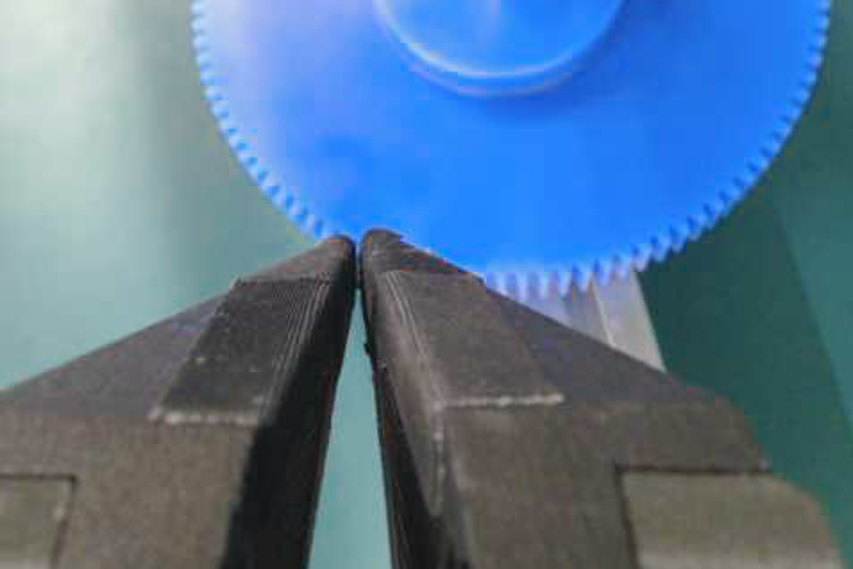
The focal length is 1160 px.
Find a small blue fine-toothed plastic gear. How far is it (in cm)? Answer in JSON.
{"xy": [553, 124], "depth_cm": 26.4}
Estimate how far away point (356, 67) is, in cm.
27.2
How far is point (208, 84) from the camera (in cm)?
27.6
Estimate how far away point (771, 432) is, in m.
0.29
